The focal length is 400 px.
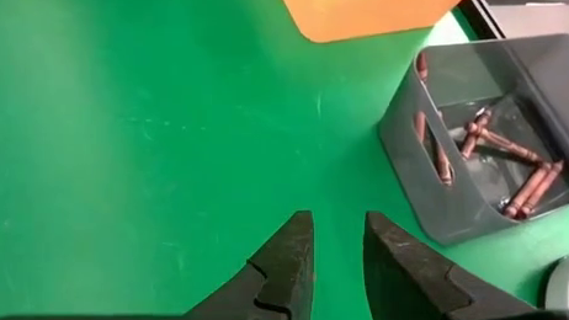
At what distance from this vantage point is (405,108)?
29.1 cm

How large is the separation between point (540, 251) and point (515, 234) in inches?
0.99

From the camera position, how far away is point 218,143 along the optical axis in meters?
0.30

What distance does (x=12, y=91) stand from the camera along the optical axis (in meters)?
0.29

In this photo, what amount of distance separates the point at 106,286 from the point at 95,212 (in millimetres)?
48

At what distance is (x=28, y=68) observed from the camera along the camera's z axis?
298 mm

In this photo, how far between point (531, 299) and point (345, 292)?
154 millimetres

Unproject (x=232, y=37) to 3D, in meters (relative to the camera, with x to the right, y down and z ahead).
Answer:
(-0.045, -0.107, 0.354)

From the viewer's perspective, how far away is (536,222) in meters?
0.33

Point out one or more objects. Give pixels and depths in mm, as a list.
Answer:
- green mat (101, 132): 287 mm

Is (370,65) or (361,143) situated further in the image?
(370,65)

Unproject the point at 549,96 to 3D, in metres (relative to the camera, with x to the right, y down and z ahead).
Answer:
(0.256, -0.061, 0.370)

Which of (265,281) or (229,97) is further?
(229,97)

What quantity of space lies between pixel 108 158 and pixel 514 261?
319 mm

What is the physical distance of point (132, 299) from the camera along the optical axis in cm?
24.3

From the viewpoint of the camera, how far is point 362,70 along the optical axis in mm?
371

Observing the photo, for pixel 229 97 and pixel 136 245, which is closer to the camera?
pixel 136 245

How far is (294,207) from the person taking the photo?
11.55 inches
